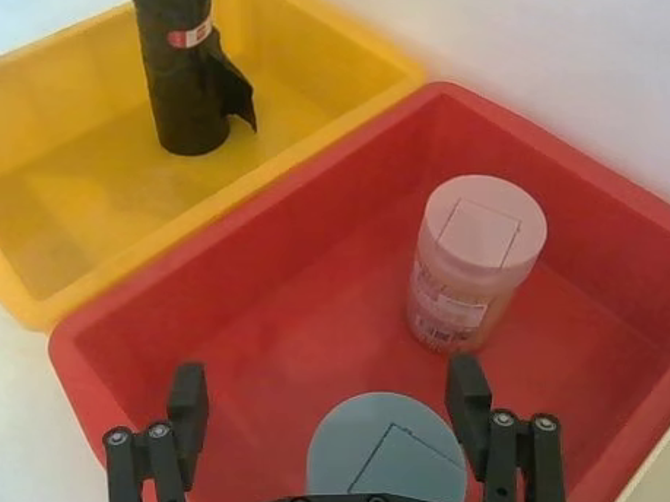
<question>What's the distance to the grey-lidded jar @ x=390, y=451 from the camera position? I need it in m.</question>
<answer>0.178 m</answer>
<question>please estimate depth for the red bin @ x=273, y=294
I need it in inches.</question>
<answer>11.9 in</answer>
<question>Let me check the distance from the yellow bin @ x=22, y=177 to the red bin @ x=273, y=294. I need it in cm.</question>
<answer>18.2 cm</answer>
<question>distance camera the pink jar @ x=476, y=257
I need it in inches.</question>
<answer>9.0 in</answer>
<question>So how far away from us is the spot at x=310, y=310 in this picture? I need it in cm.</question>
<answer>30.1 cm</answer>
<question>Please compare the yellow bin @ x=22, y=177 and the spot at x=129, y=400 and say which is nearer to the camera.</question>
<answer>the spot at x=129, y=400</answer>
